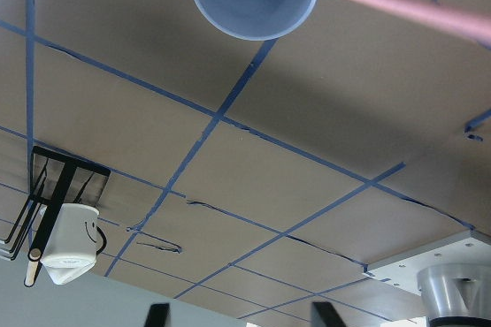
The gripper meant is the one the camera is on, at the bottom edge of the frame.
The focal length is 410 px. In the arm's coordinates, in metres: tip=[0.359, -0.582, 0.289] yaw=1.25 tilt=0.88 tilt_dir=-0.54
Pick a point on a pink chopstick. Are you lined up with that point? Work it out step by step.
Pink chopstick: at (468, 25)
Going straight down, the gripper lands at: (295, 30)
Offset right in the picture ≈ 0.097 m
Offset up in the picture ≈ 0.019 m
Picture right, in the arm's axes = (cos(yaw), sin(yaw)) = (cos(1.25), sin(1.25)) = (0.315, 0.949)
Picture up, in the arm's axes = (-sin(yaw), cos(yaw)) = (-0.949, 0.315)
Move = offset right * picture right + offset up * picture up = 0.097 * (0.315, 0.949) + 0.019 * (-0.949, 0.315) = (0.013, 0.098) m
Goal = tip + move = (0.359, -0.582) + (0.013, 0.098) = (0.372, -0.484) m
Distance to move = sqrt(0.013^2 + 0.098^2) = 0.099 m
Lined up (within 0.02 m)? 0.099 >= 0.02, so no
